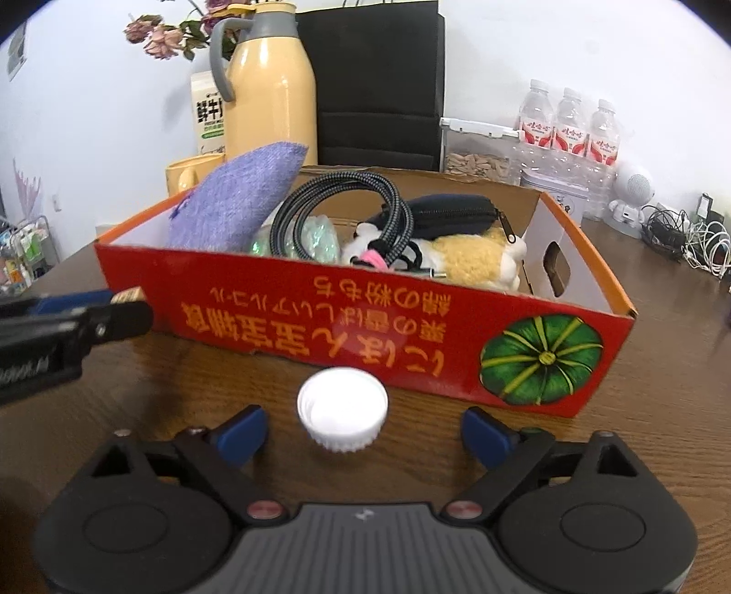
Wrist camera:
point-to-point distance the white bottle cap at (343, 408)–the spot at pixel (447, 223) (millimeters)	132
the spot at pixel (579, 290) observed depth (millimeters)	177
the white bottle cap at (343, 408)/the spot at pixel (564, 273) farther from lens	spot at pixel (564, 273)
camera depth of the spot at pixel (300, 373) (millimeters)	185
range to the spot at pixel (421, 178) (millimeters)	317
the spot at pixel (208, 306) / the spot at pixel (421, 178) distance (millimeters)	245
